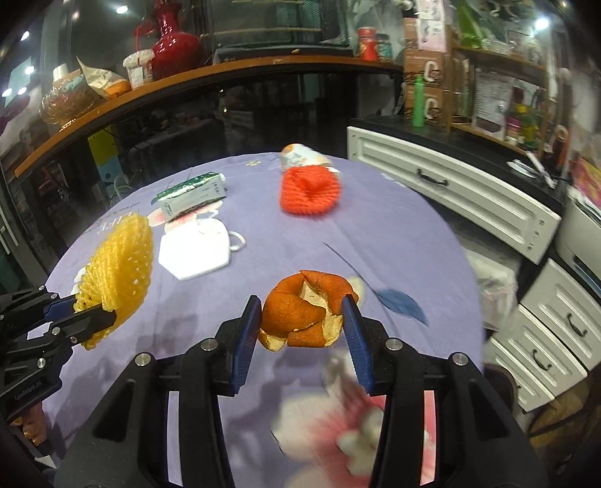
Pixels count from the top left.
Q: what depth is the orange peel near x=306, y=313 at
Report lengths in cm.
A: Approximately 11.3 cm.
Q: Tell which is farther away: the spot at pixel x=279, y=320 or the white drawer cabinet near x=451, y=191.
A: The white drawer cabinet near x=451, y=191.
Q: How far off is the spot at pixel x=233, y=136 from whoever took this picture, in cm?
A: Approximately 184.4 cm.
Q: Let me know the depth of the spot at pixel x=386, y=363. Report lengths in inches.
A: Approximately 2.7 in.
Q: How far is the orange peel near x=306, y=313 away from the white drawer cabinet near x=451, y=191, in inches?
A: Approximately 24.7 in.
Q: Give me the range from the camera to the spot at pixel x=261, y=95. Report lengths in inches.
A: Approximately 68.6 in.
